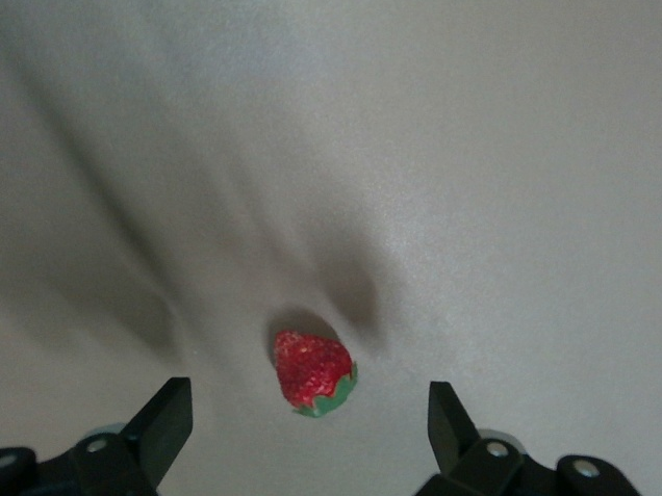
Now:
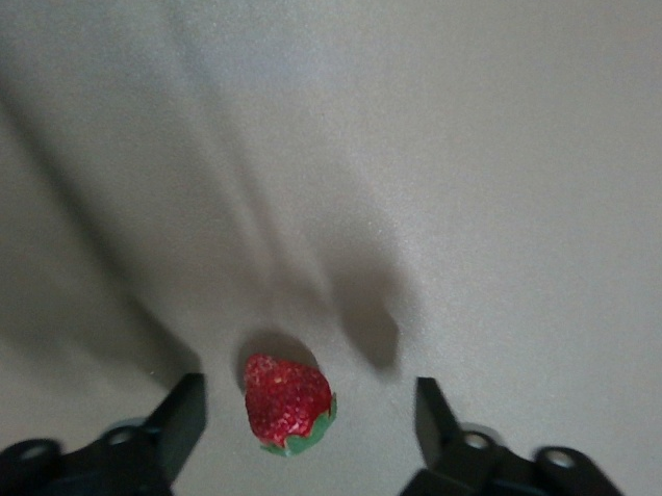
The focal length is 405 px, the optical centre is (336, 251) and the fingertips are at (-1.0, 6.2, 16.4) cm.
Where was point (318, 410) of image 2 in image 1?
[340, 373]
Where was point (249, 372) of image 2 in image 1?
[278, 346]
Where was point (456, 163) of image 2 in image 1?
[449, 150]
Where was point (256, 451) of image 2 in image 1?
[289, 416]
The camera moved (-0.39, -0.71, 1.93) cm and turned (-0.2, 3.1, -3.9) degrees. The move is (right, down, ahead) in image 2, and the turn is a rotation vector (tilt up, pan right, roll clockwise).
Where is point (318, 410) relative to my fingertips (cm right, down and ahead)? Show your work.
Match in image 1: (340, 373)
Lens distortion: small
Corrected for the turn = (340, 373) rotated by (0.2, -3.1, 3.9) degrees = (310, 371)
Disparity in y = 371 - 410 = -39 px
Pixels from centre = 371 - 251 = 120 px
Depth = (focal length * move down - pixels from centre * move ahead) / disparity = (405 * (-0.71) - 120 * 1.93) / (-39) = (-287.55 - 231.6) / (-39) = -519.15 / (-39) = 13.3 cm
Right of the camera = (x - centre x) * depth / focal length = (318 - 336) * 13.3 / 405 = -0.6 cm
Down from the camera = (y - centre y) * depth / focal length = (410 - 251) * 13.3 / 405 = 5.2 cm
From the fingertips = (right, down, depth) - fingertips = (-0.6, 5.2, 13.3) - (-1.0, 6.2, 16.4) = (0.4, -1.0, -3.1) cm
If I closed now, would that point be between the fingertips? maybe
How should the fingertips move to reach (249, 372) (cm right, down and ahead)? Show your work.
Match in image 1: (278, 346)
Lens distortion: small
Corrected for the turn = (278, 346) rotated by (0.2, -3.1, 3.9) degrees = (249, 340)
Disparity in y = 340 - 372 = -32 px
Pixels from centre = 340 - 251 = 89 px
Depth = (focal length * move down - pixels from centre * move ahead) / disparity = (405 * (-0.71) - 89 * 1.93) / (-32) = (-287.55 - 171.77) / (-32) = -459.32 / (-32) = 14.4 cm
Right of the camera = (x - centre x) * depth / focal length = (249 - 336) * 14.4 / 405 = -3.1 cm
Down from the camera = (y - centre y) * depth / focal length = (372 - 251) * 14.4 / 405 = 4.3 cm
From the fingertips = (right, down, depth) - fingertips = (-3.1, 4.3, 14.4) - (-1.0, 6.2, 16.4) = (-2.1, -1.9, -2.0) cm
If I closed now, would that point be between the fingertips? no
